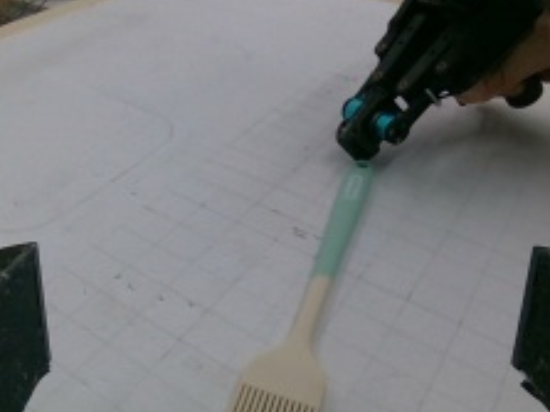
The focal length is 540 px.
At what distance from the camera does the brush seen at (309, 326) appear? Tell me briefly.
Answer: From the lens, the brush seen at (309, 326) is about 233 mm away.
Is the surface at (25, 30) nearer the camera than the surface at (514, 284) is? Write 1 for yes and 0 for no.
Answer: 0
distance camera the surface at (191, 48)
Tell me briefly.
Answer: The depth of the surface at (191, 48) is 462 mm.
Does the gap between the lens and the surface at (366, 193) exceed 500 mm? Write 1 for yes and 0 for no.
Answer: 0
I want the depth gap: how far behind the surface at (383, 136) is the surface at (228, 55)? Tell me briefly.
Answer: The difference in camera distance, the surface at (228, 55) minus the surface at (383, 136), is 136 mm.
